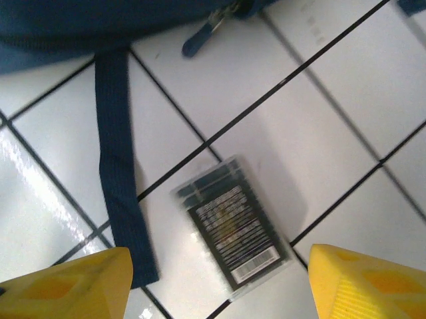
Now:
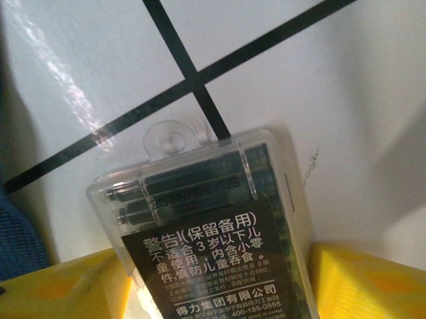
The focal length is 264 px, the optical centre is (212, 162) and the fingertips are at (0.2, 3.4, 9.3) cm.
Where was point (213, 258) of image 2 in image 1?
[227, 212]
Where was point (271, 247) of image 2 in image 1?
[251, 201]
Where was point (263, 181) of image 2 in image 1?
[239, 174]
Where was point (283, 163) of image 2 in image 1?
[246, 166]
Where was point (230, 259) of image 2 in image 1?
[235, 211]
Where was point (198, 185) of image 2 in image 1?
[215, 182]
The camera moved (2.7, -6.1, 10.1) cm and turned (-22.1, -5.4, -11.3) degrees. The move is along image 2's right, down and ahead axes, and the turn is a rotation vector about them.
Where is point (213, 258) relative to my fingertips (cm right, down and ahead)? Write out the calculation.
In image 1: (227, 212)
Lens distortion: small
Corrected for the turn = (227, 212) rotated by (22.1, 5.4, 11.3) degrees = (252, 114)
Disparity in y = 114 - 258 = -144 px
Pixels from centre = 114 - 162 = -48 px
Depth = (focal length · move down - pixels from centre · move ahead) / disparity = (264 · (-6.1) - (-48) · 10.1) / (-144) = (-1610.4 - (-484.8)) / (-144) = -1125.6 / (-144) = 7.8 cm
Right of the camera = (x - centre x) · depth / focal length = (213 - 212) · 7.8 / 264 = 0.0 cm
Down from the camera = (y - centre y) · depth / focal length = (258 - 162) · 7.8 / 264 = 2.8 cm
From the fingertips = (right, down, depth) - fingertips = (0.0, 2.8, 7.8) - (0.2, 3.4, 9.3) = (-0.2, -0.6, -1.5) cm
If I closed now, would that point be between the fingertips? maybe
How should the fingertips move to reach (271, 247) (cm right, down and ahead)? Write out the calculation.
In image 1: (251, 201)
Lens distortion: small
Corrected for the turn = (251, 201) rotated by (22.1, 5.4, 11.3) degrees = (279, 108)
Disparity in y = 108 - 247 = -139 px
Pixels from centre = 108 - 162 = -54 px
Depth = (focal length · move down - pixels from centre · move ahead) / disparity = (264 · (-6.1) - (-54) · 10.1) / (-139) = (-1610.4 - (-545.4)) / (-139) = -1065 / (-139) = 7.7 cm
Right of the camera = (x - centre x) · depth / focal length = (271 - 212) · 7.7 / 264 = 1.7 cm
Down from the camera = (y - centre y) · depth / focal length = (247 - 162) · 7.7 / 264 = 2.5 cm
From the fingertips = (right, down, depth) - fingertips = (1.7, 2.5, 7.7) - (0.2, 3.4, 9.3) = (1.5, -0.9, -1.6) cm
If I closed now, would that point be between the fingertips? maybe
